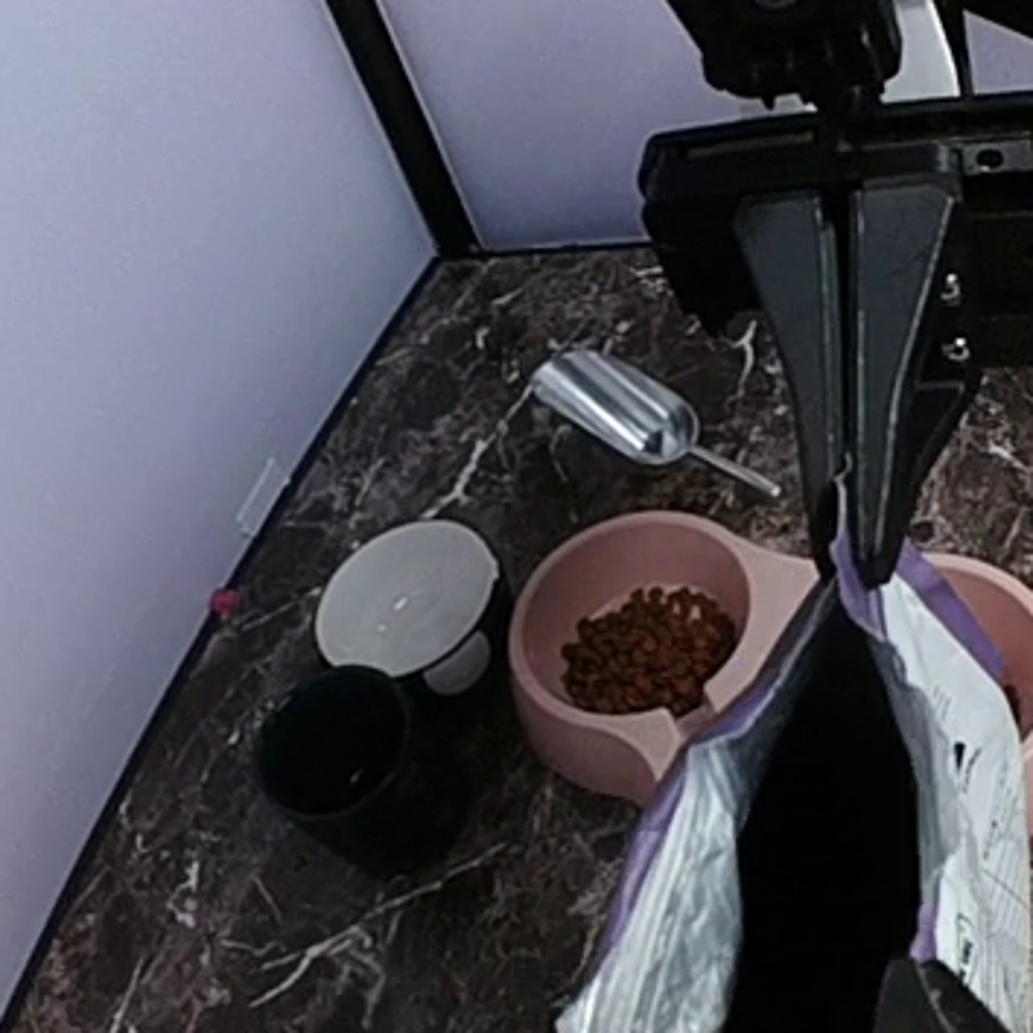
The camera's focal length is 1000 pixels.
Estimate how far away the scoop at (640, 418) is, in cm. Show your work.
Real size ≈ 14.5 cm
Edge pixels: (549, 359), (737, 481)
Size in pixels = √((737 − 549)² + (481 − 359)²) = 224 px
Distance = focal length × real size / size in pixels = 1000 × 14.5 / 224 = 64.7 cm
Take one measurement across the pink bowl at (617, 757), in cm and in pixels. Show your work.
Real size ≈ 15.2 cm
Edge pixels: (555, 766), (707, 524)
Size in pixels = √((707 − 555)² + (766 − 524)²) = 286 px
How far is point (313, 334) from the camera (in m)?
0.803
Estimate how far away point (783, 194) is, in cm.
20.4
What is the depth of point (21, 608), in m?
0.549
